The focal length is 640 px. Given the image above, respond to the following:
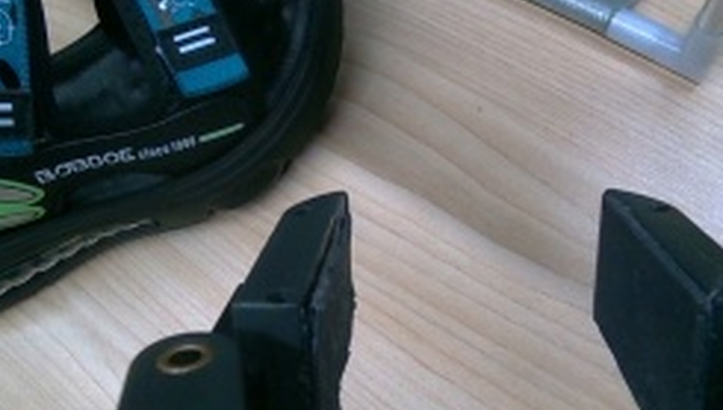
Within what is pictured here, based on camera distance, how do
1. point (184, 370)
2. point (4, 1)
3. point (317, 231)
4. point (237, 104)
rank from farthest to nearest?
point (237, 104) → point (4, 1) → point (317, 231) → point (184, 370)

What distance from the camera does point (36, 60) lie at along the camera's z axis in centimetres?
17.0

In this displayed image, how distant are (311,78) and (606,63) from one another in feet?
0.332

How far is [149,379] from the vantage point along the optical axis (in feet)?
0.222

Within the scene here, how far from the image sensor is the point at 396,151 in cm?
22.0

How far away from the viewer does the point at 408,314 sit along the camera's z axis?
0.666 feet

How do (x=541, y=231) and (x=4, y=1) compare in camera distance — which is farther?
(x=541, y=231)

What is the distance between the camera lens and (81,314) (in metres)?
0.226

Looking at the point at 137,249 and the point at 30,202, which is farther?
the point at 137,249

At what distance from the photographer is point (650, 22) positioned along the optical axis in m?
0.205

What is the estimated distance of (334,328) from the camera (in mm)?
86

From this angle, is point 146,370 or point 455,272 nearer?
point 146,370

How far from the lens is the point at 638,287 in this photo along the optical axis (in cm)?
8.4

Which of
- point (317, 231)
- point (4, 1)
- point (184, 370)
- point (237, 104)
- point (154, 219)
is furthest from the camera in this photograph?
point (154, 219)

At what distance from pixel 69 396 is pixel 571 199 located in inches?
6.89

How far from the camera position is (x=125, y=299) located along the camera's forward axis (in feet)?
0.737

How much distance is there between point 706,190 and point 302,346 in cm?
16.9

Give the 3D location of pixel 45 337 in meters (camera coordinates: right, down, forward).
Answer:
(-0.105, 0.045, 0.226)

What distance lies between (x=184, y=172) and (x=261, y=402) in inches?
5.49

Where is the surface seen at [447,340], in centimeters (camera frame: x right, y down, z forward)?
(2.7, 4.2, 19.8)

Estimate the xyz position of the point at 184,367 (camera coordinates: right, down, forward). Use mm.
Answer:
(-18, 17, 70)
